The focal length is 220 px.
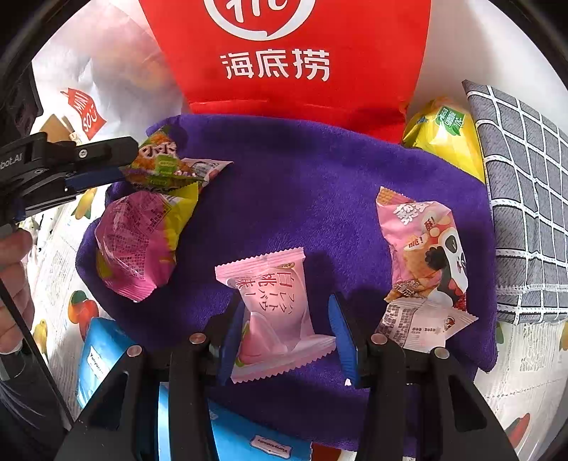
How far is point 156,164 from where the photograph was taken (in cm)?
14.3

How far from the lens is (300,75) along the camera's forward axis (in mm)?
131

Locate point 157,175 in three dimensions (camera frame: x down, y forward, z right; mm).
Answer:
(-51, 143, -102)

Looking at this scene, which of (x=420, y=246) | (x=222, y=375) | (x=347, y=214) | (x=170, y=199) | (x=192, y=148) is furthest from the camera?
(x=192, y=148)

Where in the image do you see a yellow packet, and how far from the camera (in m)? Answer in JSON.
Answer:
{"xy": [447, 138], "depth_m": 0.137}

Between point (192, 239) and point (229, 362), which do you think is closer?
point (229, 362)

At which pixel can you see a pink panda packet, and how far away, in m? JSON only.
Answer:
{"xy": [425, 262], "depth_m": 0.088}

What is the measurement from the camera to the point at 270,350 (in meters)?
0.096

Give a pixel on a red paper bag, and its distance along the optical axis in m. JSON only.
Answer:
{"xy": [294, 53], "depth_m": 0.113}

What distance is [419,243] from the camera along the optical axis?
0.096 meters

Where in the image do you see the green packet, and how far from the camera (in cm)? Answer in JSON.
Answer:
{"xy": [159, 167], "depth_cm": 14.5}

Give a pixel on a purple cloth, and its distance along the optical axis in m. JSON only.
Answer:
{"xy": [305, 184], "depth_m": 0.176}

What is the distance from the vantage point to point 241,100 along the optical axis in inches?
6.76

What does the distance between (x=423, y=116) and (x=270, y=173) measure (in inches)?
6.09

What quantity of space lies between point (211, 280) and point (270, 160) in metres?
0.117

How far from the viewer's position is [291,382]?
0.387ft

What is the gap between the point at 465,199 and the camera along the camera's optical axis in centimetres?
12.8

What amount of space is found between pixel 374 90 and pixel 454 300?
14.6 cm

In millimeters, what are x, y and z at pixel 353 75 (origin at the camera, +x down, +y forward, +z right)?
(-117, 116, 46)

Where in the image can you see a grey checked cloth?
(525,199)

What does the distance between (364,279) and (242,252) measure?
0.089 meters

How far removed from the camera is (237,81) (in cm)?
15.1

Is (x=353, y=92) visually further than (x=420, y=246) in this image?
Yes
